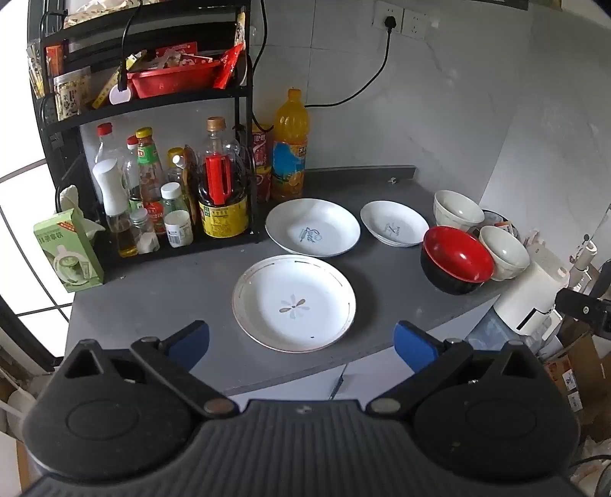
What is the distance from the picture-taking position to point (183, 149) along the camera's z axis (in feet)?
1.600

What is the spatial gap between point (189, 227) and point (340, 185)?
1.492 feet

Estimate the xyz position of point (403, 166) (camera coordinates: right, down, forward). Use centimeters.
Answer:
(32.9, -28.3, 85.4)

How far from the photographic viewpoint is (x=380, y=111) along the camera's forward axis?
70.4 centimetres

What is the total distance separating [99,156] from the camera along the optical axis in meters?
0.450

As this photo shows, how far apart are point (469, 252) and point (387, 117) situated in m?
0.443

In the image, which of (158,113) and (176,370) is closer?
(176,370)

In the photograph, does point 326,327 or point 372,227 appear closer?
point 326,327

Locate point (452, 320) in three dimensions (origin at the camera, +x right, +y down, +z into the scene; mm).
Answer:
(314, 139, 525)

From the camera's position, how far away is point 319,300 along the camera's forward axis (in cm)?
47.9

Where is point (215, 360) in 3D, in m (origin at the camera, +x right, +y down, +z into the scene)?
(-0.129, 0.158, 0.387)

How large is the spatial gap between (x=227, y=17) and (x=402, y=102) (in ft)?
1.738

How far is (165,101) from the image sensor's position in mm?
362

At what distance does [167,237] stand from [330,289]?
353 millimetres

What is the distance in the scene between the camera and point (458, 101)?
751 mm

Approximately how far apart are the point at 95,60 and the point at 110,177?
0.872ft

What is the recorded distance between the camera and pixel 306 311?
0.461 m

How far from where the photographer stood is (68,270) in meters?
0.397

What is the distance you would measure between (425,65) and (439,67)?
0.062m

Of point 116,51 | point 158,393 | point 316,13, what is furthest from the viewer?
point 316,13

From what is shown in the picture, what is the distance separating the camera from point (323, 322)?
447 mm

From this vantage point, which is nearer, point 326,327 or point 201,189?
point 326,327

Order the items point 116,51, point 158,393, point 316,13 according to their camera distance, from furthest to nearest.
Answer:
point 316,13
point 116,51
point 158,393
